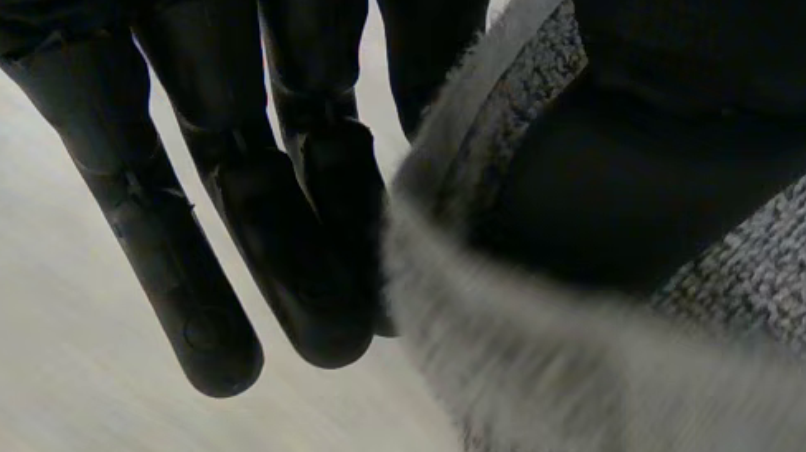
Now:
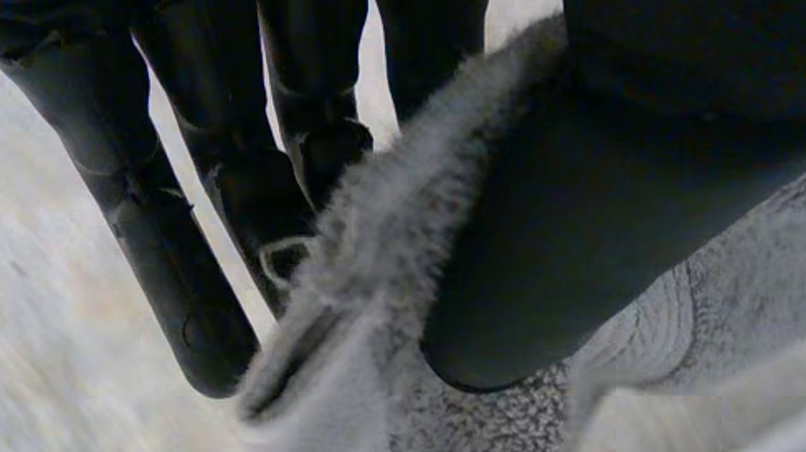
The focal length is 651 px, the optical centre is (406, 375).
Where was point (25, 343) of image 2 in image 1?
out of view
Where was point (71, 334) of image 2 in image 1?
out of view
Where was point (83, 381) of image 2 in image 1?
out of view
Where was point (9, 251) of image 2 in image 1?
out of view
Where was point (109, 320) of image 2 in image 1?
out of view
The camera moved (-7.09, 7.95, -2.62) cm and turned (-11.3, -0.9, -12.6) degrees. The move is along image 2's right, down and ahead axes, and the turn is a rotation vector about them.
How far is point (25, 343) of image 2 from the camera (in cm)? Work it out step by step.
Same point in image 1: out of view, so can't triangulate
Depth: about 55.1 cm
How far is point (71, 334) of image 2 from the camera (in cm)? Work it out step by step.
Same point in image 1: out of view, so can't triangulate
Depth: about 55.5 cm
